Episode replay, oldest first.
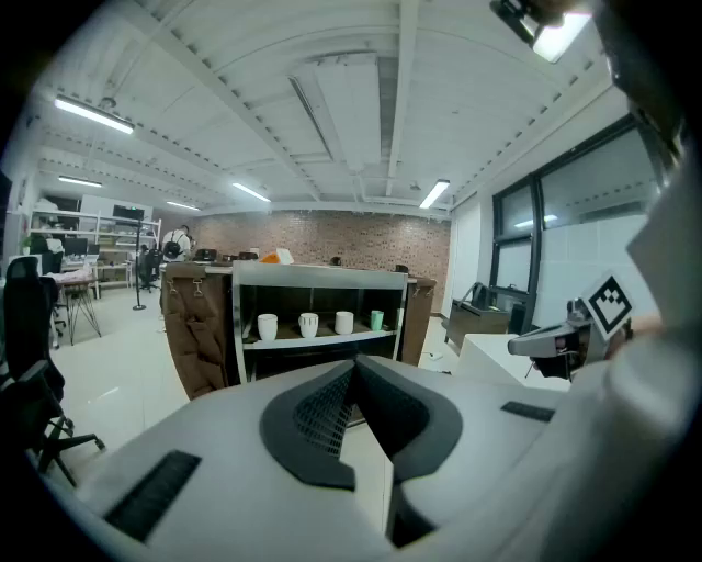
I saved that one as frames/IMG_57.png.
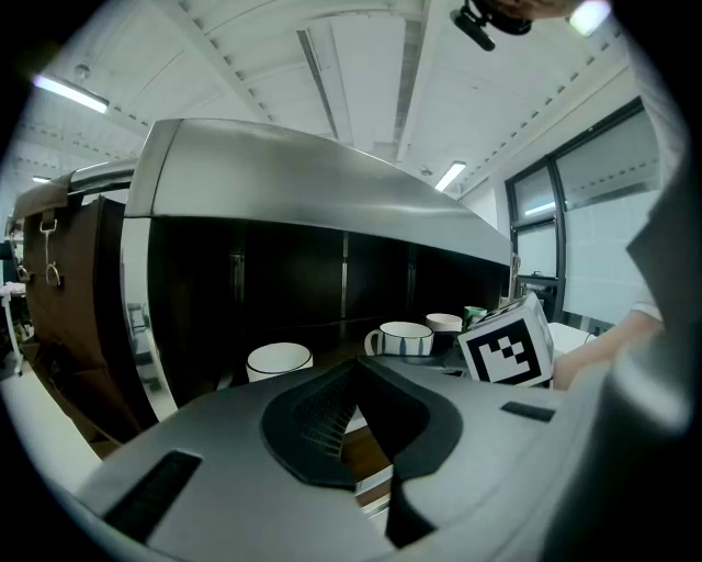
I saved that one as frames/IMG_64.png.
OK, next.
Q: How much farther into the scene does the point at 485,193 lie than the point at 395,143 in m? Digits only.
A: 0.41
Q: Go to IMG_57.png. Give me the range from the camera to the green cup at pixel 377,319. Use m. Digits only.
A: 0.83
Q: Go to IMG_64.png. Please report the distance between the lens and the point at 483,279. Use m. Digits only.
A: 0.49
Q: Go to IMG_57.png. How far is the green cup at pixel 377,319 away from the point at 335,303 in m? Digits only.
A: 0.40
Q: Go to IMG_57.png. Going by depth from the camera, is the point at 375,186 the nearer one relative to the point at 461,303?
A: no
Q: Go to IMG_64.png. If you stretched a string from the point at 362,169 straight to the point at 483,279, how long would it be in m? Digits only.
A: 0.59
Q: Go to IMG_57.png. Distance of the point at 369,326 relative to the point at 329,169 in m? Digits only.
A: 3.22
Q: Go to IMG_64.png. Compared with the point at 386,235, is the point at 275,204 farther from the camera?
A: no
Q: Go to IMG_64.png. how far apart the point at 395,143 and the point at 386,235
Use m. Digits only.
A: 2.87
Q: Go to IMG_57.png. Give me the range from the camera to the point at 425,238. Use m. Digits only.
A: 3.98
